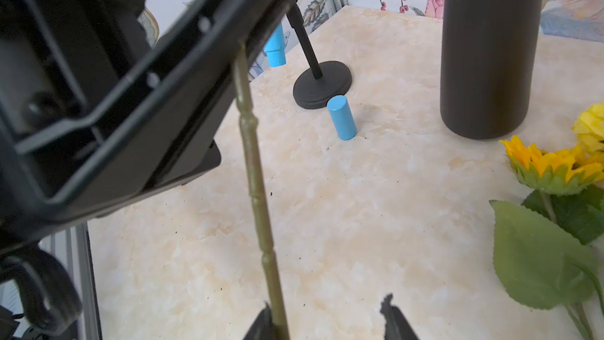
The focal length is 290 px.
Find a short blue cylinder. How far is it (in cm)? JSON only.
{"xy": [336, 104], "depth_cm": 39.9}
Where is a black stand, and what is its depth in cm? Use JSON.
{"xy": [325, 81], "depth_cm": 51.7}
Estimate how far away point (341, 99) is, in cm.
40.1
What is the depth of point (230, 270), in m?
0.362
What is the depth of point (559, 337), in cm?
22.4
